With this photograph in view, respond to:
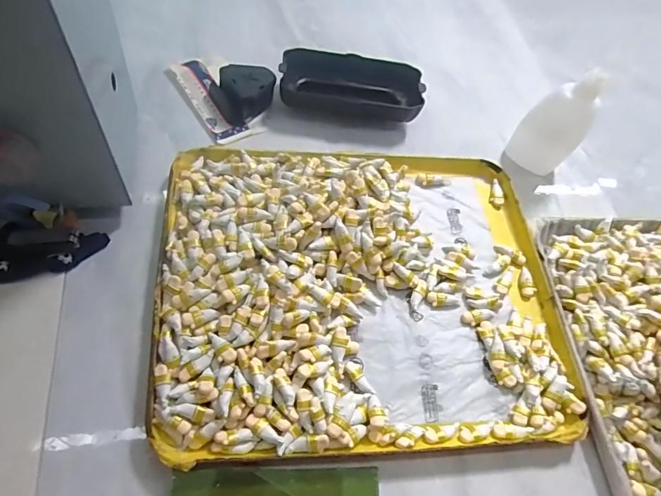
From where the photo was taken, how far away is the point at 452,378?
0.255m

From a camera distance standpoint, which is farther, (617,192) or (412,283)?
(617,192)

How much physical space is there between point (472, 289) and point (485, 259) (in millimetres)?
29

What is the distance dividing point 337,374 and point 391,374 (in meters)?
0.033

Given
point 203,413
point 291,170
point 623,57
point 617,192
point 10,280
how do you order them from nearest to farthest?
point 203,413, point 10,280, point 291,170, point 617,192, point 623,57

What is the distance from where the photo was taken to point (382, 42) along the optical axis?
0.406 meters

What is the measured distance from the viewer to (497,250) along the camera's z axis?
1.011 ft

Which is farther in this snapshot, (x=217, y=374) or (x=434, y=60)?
(x=434, y=60)

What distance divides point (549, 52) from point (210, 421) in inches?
18.03

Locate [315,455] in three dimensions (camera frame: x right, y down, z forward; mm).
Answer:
(-8, 107, 214)

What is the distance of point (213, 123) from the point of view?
322 millimetres

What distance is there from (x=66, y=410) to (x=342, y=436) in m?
0.146

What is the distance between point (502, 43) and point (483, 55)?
3.3cm

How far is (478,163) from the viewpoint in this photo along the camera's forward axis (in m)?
0.337

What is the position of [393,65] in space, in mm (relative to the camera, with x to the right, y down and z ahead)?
(49, -145, 353)

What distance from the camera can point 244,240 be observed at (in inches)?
10.16

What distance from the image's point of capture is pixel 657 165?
0.390m

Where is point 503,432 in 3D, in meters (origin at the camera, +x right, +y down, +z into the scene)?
(0.097, 0.104, 0.240)

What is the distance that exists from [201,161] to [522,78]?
1.013ft

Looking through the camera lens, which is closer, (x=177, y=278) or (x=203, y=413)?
(x=203, y=413)

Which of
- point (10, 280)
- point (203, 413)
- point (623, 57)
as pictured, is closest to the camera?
point (203, 413)

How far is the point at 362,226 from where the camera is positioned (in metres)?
0.277

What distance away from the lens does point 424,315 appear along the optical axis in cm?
27.4
